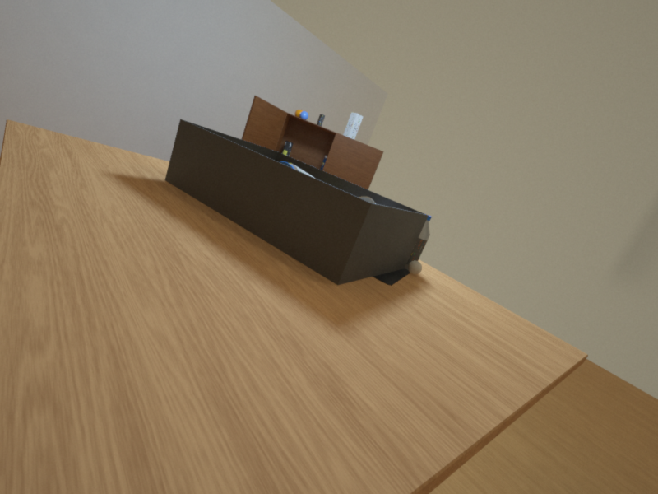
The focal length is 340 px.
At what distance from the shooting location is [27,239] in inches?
16.13

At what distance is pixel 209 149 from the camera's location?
2.735ft

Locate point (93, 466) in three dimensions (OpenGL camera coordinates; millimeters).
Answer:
(-143, -133, -205)

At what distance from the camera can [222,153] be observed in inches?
31.90

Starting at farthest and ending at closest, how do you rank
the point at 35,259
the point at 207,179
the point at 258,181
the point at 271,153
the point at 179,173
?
the point at 271,153 → the point at 179,173 → the point at 207,179 → the point at 258,181 → the point at 35,259

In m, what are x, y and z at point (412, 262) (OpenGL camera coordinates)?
(0.239, -0.043, -0.965)

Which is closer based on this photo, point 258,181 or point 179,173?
point 258,181

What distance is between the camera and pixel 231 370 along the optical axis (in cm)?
32.8

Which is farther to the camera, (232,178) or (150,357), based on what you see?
(232,178)

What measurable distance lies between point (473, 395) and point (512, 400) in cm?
7.5

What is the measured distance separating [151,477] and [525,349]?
0.739 m

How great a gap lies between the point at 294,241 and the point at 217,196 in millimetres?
255

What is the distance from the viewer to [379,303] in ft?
2.141

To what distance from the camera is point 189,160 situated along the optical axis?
2.865 ft

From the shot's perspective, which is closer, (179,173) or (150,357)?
(150,357)

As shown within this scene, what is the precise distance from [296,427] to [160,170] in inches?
37.95

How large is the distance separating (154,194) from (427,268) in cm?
83.6

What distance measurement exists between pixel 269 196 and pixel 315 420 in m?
0.522

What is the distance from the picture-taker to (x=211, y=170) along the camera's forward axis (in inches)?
32.72

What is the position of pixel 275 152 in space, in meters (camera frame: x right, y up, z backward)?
(-0.193, 0.338, -1.211)

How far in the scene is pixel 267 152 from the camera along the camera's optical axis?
1.182 m

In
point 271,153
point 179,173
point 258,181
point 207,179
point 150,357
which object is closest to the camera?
point 150,357

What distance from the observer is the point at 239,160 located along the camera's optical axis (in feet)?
2.565
